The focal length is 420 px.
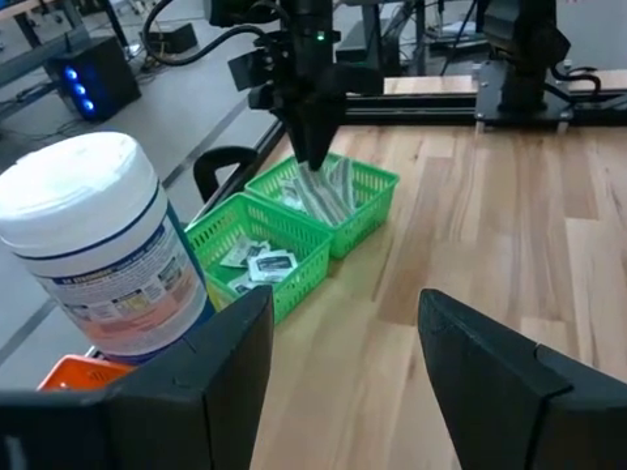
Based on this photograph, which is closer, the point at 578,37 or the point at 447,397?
the point at 447,397

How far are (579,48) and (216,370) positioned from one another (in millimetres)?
3184

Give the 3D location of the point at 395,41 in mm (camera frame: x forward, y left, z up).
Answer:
(2130, -412, 979)

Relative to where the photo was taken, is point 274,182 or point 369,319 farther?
point 274,182

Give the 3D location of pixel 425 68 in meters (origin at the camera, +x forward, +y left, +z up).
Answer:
(2.657, -0.704, 1.049)

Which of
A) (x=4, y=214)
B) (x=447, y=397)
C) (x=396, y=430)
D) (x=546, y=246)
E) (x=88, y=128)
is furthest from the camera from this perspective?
(x=88, y=128)

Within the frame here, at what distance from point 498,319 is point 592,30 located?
316.7cm

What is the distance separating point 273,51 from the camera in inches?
15.91

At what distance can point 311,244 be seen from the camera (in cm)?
44.9

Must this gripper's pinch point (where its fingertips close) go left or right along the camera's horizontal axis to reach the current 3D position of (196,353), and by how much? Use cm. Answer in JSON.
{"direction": "left", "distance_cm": 3.0}

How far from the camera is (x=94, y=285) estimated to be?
11.07 inches

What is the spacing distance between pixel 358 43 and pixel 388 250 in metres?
1.924

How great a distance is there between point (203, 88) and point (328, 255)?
135.21 inches

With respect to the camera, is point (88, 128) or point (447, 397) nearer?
point (447, 397)

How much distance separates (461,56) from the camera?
8.949 feet

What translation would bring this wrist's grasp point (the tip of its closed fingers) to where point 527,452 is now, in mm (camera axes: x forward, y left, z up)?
(-46, -22, -13)

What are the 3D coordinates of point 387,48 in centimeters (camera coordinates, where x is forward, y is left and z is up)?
(200.2, -35.0, 88.3)

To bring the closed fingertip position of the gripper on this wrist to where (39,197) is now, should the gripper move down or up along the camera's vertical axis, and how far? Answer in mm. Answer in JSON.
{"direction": "up", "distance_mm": 43}

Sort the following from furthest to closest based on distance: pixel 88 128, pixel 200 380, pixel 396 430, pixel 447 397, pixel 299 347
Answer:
pixel 88 128 > pixel 299 347 > pixel 396 430 > pixel 447 397 > pixel 200 380

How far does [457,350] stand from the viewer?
0.084 m

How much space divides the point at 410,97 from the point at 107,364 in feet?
1.931

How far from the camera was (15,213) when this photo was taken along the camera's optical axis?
0.252 m

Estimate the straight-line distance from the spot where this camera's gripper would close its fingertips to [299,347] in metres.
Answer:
0.296

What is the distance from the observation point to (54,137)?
324.5cm

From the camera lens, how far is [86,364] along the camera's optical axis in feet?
1.172

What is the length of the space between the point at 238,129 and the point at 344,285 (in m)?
2.550

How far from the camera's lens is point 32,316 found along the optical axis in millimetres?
1808
